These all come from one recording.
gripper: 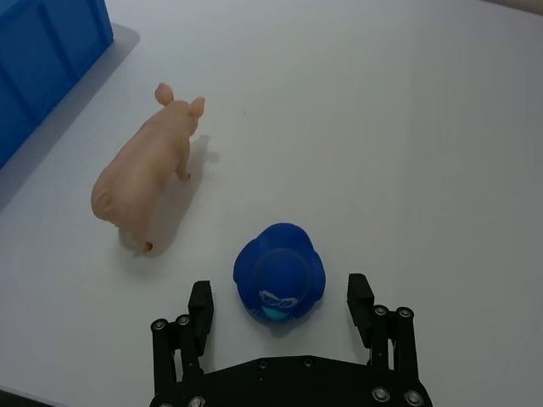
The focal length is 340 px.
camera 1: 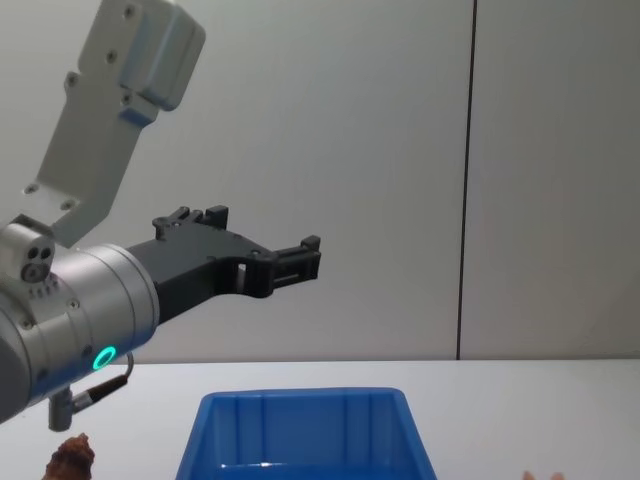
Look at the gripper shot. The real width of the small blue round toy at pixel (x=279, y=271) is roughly 47 millimetres.
